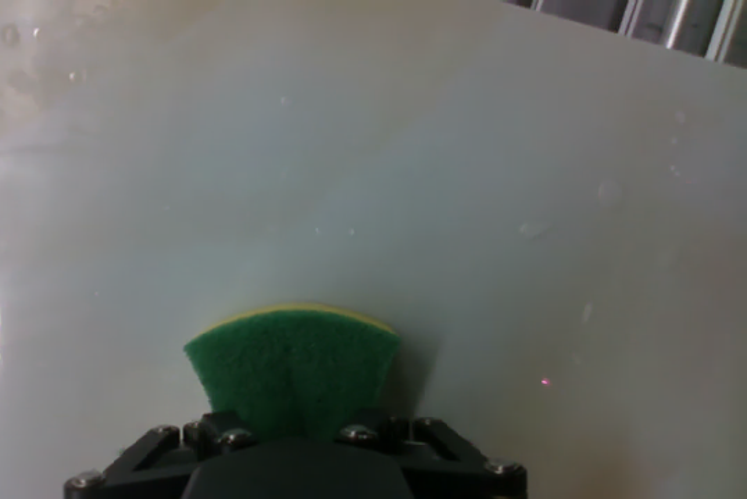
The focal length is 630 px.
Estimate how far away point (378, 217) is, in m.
0.260
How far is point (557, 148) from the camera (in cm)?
26.1
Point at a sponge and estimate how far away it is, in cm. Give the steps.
Pixel: (292, 362)
Opposite edges: (196, 371), (386, 371)
Apparent span = 386 - 196 = 190 px
Real span: about 5.6 cm
Distance = focal length * real span / apparent span = 630 * 5.6 / 190 = 18.6 cm
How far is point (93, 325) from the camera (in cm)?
25.8
